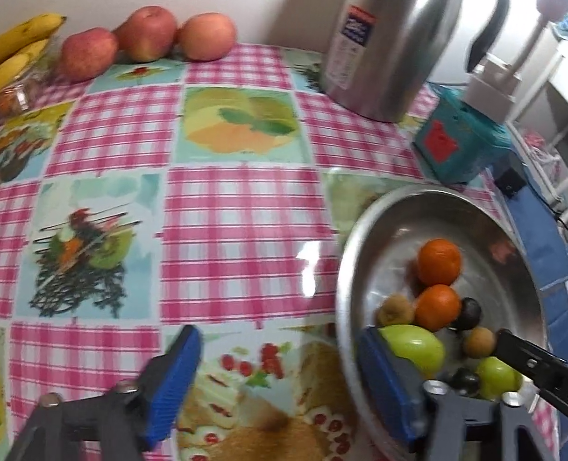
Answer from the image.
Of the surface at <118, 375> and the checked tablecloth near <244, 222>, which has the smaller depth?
the surface at <118, 375>
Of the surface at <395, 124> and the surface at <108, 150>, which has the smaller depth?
the surface at <108, 150>
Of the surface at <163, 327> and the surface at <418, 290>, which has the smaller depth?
the surface at <163, 327>
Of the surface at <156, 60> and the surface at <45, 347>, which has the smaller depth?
the surface at <45, 347>
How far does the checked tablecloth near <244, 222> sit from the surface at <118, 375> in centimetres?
about 13.5 cm
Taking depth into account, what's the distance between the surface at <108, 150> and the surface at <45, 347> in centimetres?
about 16.9 cm
